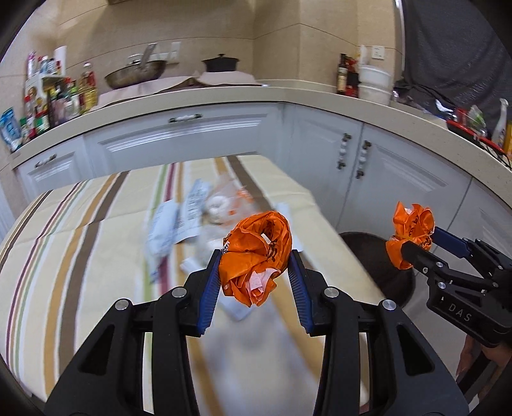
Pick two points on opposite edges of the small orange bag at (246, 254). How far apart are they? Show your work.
Real size ≈ 3.7 cm
Endpoints: (223, 249), (286, 265)
Apparent size = √((286 − 223)² + (265 − 249)²) = 65 px
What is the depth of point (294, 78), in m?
0.793
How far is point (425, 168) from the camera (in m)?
0.334
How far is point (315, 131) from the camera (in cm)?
65.3
